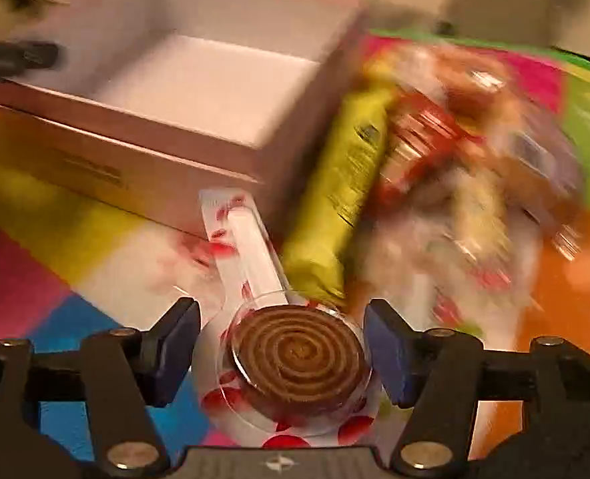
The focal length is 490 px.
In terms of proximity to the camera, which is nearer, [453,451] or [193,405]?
[453,451]

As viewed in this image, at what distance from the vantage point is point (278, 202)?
9.13 inches

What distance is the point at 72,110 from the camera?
20.9 centimetres

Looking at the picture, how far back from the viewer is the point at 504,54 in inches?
15.87

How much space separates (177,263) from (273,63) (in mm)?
184

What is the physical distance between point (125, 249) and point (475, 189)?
181mm

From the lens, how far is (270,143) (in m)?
0.203

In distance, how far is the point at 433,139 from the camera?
0.253 meters

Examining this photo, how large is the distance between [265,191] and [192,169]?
3.2 centimetres

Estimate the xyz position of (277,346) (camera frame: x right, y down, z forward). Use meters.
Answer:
(-0.004, 0.027, 0.124)

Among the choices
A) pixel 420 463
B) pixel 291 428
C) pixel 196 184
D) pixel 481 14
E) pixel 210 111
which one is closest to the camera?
pixel 420 463

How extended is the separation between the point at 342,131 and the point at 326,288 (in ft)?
0.292

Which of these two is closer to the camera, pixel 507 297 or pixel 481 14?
pixel 507 297

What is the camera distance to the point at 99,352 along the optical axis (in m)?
0.085

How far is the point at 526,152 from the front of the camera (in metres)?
0.233

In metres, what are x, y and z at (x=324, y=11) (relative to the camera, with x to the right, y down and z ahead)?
(0.021, -0.155, 0.315)

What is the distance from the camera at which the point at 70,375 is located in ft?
0.268

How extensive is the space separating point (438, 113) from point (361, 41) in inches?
3.04

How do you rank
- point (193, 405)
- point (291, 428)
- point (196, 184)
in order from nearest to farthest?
point (291, 428), point (193, 405), point (196, 184)

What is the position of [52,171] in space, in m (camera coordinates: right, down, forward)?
(-0.136, -0.036, 0.253)

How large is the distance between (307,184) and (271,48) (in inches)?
5.75

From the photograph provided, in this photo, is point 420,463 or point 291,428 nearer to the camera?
point 420,463

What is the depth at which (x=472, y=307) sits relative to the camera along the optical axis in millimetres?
222
